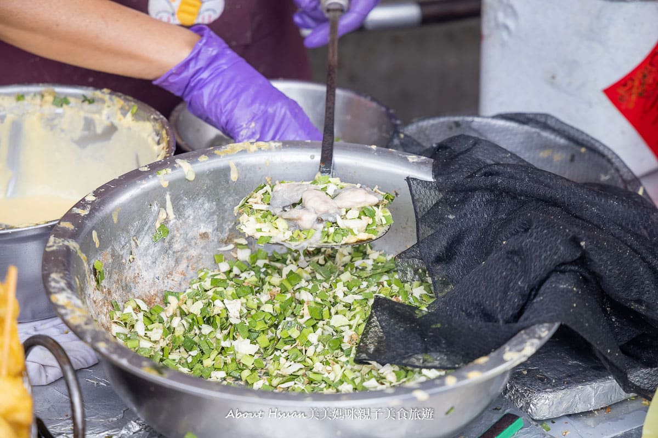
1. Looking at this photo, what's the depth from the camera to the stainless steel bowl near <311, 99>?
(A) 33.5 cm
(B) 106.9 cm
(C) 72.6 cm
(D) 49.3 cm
B
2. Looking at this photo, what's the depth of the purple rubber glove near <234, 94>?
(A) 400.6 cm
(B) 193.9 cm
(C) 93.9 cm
C
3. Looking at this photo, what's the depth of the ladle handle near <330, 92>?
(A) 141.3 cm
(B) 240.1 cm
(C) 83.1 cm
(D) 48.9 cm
C
